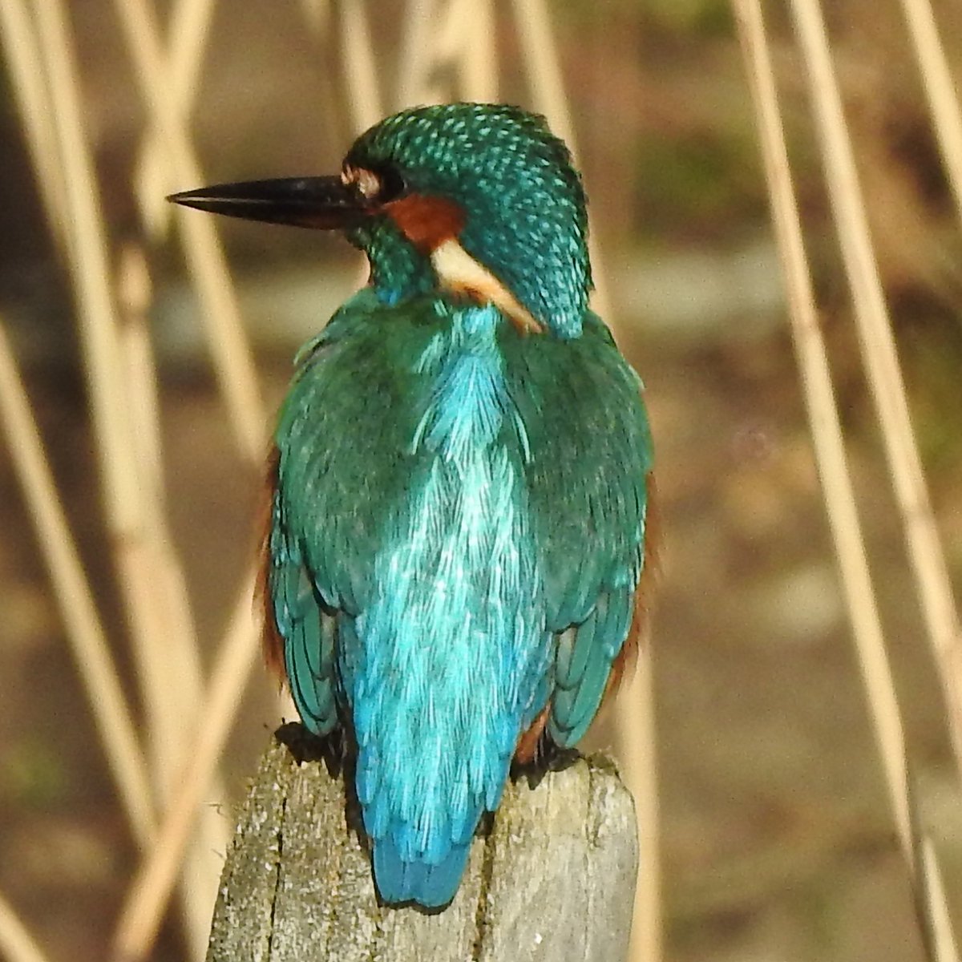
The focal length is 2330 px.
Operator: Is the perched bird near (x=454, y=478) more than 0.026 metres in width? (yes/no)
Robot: yes
